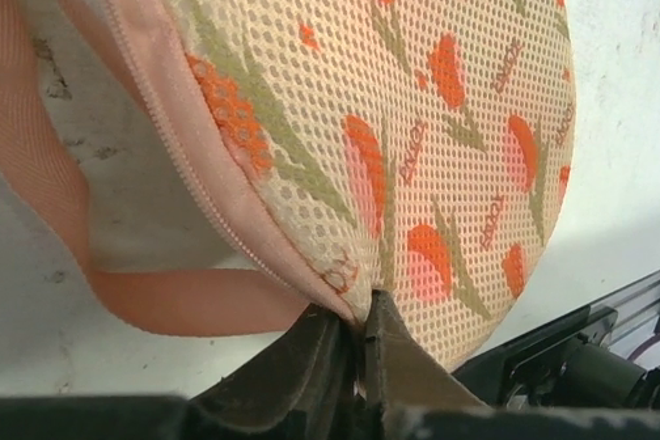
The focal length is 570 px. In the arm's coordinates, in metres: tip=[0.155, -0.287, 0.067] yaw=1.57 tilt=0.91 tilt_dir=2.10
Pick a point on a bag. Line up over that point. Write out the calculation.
Bag: pixel (329, 47)
Where the gripper would land: (233, 233)
Offset right in the picture ≈ 0.003 m
Offset up in the picture ≈ 0.062 m
Picture right, in the arm's axes = (cos(yaw), sin(yaw)) = (cos(1.57), sin(1.57)) = (0.001, 1.000)
Picture up, in the arm's axes = (-sin(yaw), cos(yaw)) = (-1.000, 0.001)
Move = offset right * picture right + offset up * picture up = 0.003 * (0.001, 1.000) + 0.062 * (-1.000, 0.001) = (-0.062, 0.003) m
Goal = tip + move = (0.155, -0.287) + (-0.062, 0.003) = (0.093, -0.284) m
Length of the move = sqrt((-0.062)^2 + 0.003^2) = 0.062 m
Lined up before the move (within 0.02 m)? 0.062 >= 0.02, so no
